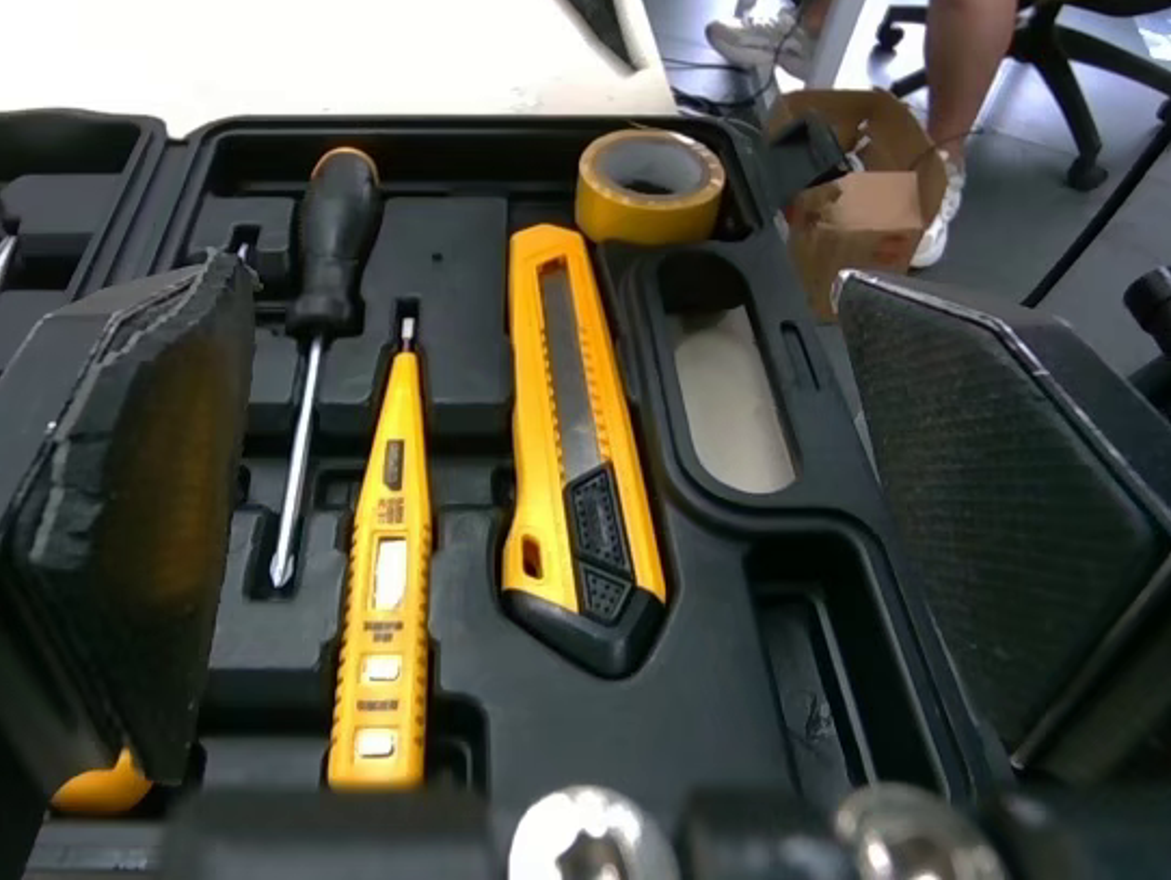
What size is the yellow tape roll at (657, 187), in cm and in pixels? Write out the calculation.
Real size ≈ 4.3 cm
Edges: (580, 187), (722, 187)
Size in pixels = 722 - 580 = 142 px
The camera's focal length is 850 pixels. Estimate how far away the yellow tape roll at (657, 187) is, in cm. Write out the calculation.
Distance = focal length · real size / size in pixels = 850 · 4.3 / 142 = 25.7 cm
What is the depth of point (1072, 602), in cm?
6.3
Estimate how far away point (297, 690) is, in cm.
17.0
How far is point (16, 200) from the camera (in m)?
0.28
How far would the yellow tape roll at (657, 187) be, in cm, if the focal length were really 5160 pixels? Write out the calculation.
Distance = focal length · real size / size in pixels = 5160 · 4.3 / 142 = 156.3 cm
